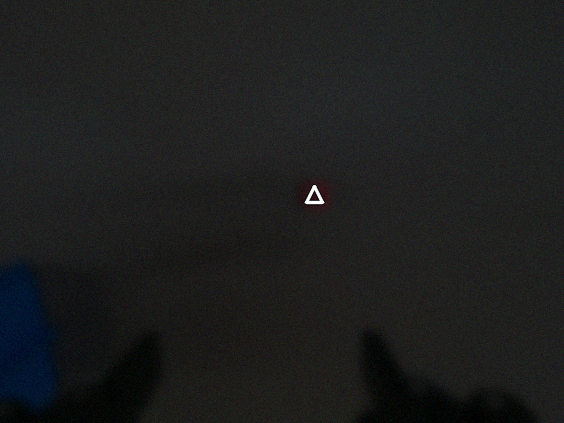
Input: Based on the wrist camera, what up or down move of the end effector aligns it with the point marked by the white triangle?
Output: Up by 49 mm.
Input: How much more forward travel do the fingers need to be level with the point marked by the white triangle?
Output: About 318 mm.
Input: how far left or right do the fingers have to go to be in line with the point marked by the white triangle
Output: Right by 56 mm.
